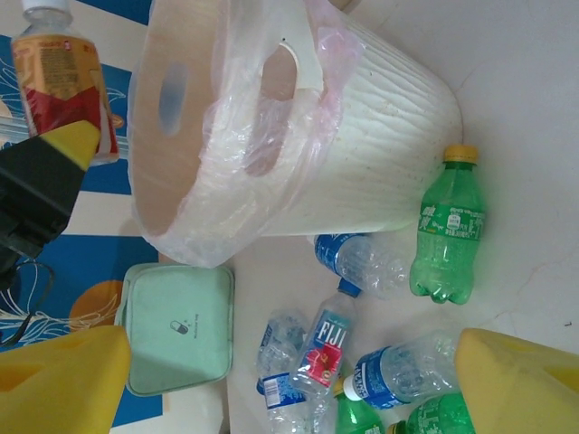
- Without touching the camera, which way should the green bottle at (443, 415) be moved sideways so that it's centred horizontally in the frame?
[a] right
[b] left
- b
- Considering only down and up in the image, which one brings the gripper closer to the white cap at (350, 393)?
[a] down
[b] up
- a
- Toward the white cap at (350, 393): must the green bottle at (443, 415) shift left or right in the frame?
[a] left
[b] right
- a
